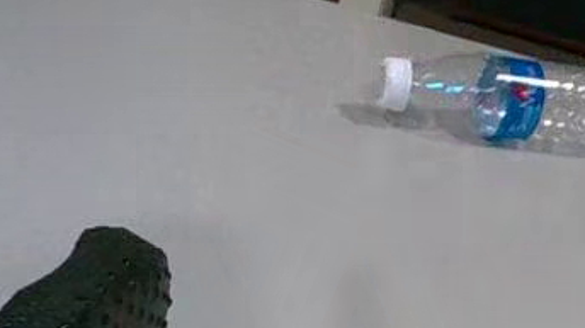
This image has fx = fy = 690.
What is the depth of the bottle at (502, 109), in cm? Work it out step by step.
Actual size ≈ 5.2 cm
Endpoints: (498, 144), (510, 56)
Size in pixels = sqrt((510 - 498)^2 + (144 - 56)^2) = 89 px
Depth = focal length * actual size / size in pixels = 690 * 5.2 / 89 = 40.3 cm
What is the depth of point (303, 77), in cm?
43.4
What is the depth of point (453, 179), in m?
0.353
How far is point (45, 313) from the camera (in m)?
0.071
